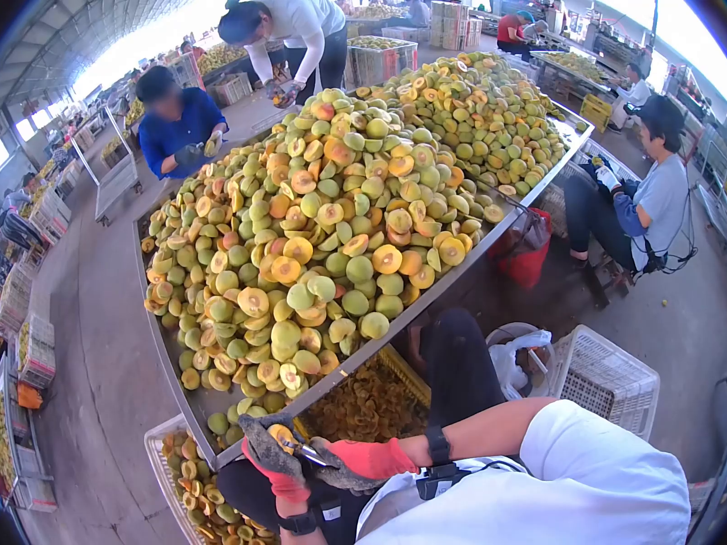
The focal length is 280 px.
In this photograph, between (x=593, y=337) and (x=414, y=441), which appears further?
(x=593, y=337)

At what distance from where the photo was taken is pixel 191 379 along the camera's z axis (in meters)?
0.547

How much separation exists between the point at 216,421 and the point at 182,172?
115.6cm

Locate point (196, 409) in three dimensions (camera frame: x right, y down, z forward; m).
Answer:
(-0.403, 0.326, 0.525)

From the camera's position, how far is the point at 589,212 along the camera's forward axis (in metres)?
0.987

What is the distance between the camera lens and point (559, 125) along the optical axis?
1.156 m

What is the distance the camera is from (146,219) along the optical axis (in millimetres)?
887

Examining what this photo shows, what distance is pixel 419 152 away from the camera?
651 mm

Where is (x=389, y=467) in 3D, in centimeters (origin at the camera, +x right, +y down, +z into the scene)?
(3.3, 24.2, 28.6)

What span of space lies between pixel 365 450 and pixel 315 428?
550 mm

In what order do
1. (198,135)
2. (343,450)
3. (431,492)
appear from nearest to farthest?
(431,492), (343,450), (198,135)

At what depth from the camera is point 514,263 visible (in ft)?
2.982

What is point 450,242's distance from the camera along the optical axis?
625mm

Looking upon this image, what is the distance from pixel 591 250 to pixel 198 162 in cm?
190.9

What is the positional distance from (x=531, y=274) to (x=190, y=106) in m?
1.702

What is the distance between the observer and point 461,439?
0.295 m

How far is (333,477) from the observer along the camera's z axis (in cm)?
29.5

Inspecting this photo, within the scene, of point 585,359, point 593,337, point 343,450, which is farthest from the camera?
point 585,359

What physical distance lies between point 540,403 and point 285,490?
356 millimetres

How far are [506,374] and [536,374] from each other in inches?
7.76

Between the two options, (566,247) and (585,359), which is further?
(566,247)

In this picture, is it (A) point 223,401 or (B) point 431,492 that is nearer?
(B) point 431,492

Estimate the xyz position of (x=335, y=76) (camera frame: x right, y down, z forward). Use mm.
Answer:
(-139, -1018, 1180)
